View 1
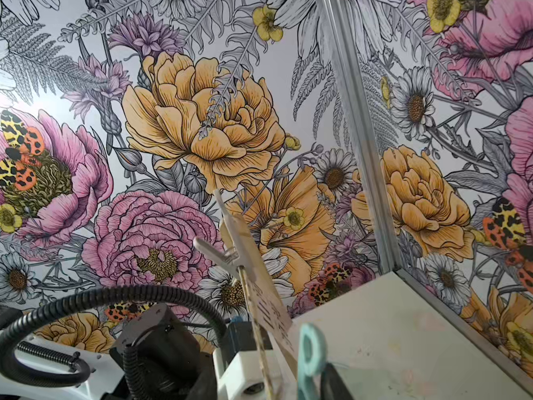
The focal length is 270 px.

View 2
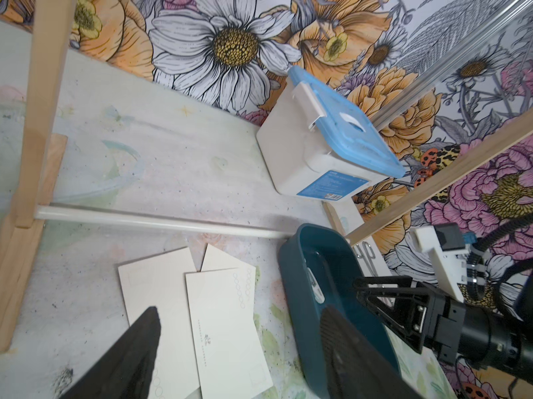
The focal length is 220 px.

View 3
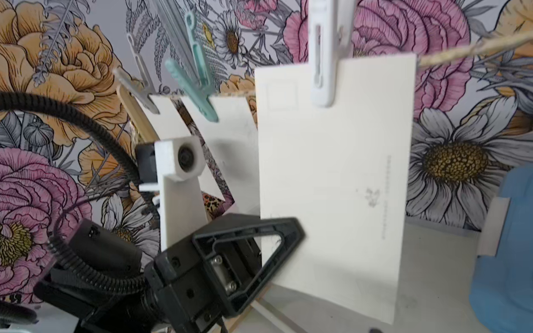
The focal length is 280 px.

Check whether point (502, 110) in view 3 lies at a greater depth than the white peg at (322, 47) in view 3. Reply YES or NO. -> YES
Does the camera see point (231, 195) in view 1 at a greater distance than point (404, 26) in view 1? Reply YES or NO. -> YES
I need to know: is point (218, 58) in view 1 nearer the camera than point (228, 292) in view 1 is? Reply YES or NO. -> YES
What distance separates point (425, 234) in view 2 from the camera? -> 32.0cm.
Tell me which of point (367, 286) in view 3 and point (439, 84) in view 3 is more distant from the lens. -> The farther one is point (439, 84) in view 3.
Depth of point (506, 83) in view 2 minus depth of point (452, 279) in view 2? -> Something like 33.1cm.
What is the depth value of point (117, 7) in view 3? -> About 69.1cm from the camera.
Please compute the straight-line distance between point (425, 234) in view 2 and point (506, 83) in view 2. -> It comes to 60.3cm.
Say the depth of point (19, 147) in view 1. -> Maybe 56.2cm.
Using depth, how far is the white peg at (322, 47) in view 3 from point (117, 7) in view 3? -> approx 73.1cm
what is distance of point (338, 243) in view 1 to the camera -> About 74.8cm.
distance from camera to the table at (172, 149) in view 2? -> 39.1cm, roughly.
